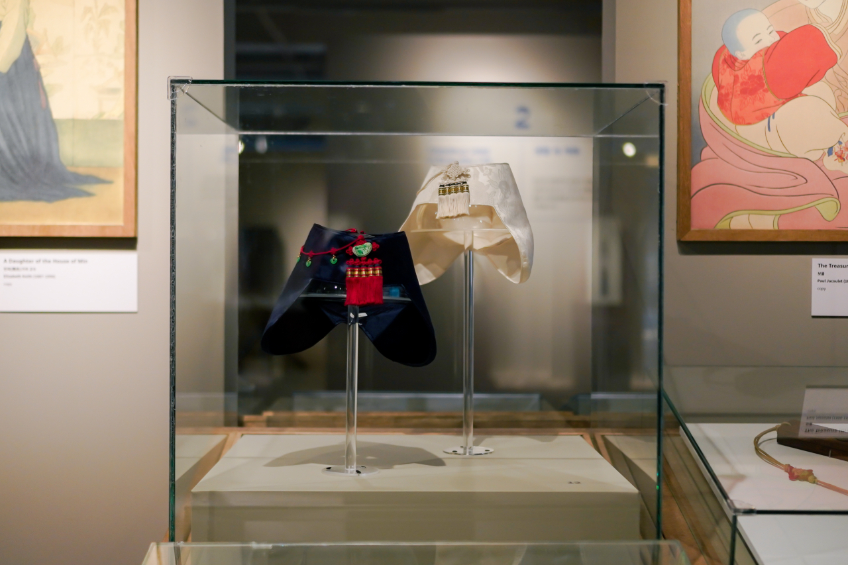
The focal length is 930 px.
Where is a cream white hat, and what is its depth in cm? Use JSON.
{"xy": [470, 221], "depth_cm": 161.0}
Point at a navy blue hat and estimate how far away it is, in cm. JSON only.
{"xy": [358, 285], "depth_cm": 145.3}
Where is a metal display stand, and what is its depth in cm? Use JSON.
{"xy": [468, 363], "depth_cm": 163.4}
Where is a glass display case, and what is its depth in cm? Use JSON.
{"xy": [427, 328], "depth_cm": 148.4}
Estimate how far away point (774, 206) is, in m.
1.802
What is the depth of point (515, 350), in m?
1.713
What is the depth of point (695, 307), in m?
1.817
